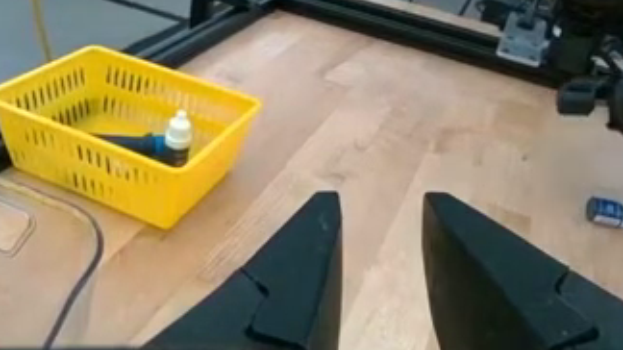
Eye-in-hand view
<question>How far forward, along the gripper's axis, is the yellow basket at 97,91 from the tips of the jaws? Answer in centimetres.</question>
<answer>36 centimetres.</answer>
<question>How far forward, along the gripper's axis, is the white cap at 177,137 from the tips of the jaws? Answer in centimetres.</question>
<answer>30 centimetres.</answer>
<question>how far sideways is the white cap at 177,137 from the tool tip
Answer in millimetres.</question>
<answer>110 millimetres to the left.</answer>
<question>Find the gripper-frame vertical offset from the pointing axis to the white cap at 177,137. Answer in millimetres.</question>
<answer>111 millimetres down.</answer>
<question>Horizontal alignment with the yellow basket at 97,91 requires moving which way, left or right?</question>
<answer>Left.</answer>
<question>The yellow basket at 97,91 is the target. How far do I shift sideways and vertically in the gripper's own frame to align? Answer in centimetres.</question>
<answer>19 centimetres to the left; 10 centimetres down.</answer>
